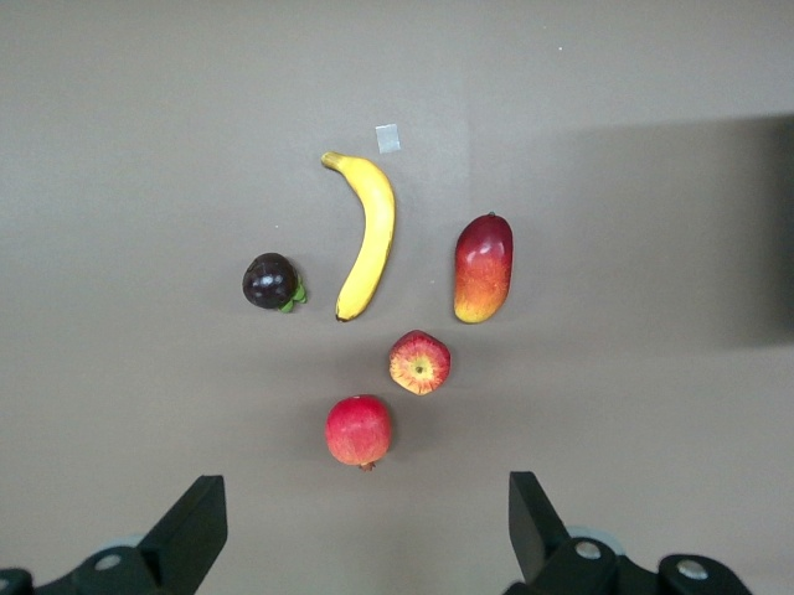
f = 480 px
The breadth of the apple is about 6.6 cm.
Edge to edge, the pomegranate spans 7.6 cm.
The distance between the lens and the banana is 53.1 cm.
